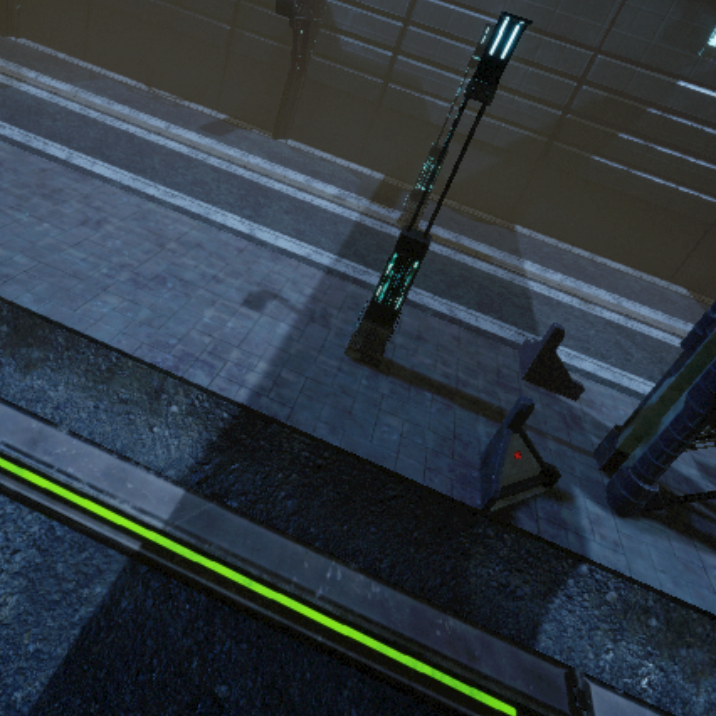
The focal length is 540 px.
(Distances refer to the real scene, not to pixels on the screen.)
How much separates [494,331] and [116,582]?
9.07 metres

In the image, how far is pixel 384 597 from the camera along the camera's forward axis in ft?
22.1

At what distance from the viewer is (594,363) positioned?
1291 cm

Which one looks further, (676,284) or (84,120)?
(676,284)

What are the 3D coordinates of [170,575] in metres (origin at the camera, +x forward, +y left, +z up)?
(6.61, 2.30, -2.58)

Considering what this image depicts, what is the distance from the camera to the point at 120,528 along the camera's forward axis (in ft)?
21.7

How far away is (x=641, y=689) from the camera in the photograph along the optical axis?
7826 millimetres

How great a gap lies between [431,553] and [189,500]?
11.2ft

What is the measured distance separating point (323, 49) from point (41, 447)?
665 inches

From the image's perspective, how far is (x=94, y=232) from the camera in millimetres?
9894

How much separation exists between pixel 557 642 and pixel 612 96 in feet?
54.0

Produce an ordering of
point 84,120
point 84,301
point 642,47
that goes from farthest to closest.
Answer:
point 642,47 → point 84,120 → point 84,301

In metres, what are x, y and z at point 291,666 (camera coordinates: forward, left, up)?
(6.46, 0.80, -3.42)

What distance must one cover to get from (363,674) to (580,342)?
31.4 ft

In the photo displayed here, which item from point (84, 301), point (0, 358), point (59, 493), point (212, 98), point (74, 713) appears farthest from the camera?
point (212, 98)

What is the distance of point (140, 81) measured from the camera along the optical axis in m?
19.7

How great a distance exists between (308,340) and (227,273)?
2.35m

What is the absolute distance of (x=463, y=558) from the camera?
7.94 m

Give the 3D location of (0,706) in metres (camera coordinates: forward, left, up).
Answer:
(5.10, 3.38, -3.24)

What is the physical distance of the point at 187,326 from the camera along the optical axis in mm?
8672

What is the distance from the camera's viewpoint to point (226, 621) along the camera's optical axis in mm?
6530

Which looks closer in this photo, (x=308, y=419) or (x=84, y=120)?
(x=308, y=419)

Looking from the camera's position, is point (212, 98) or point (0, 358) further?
point (212, 98)
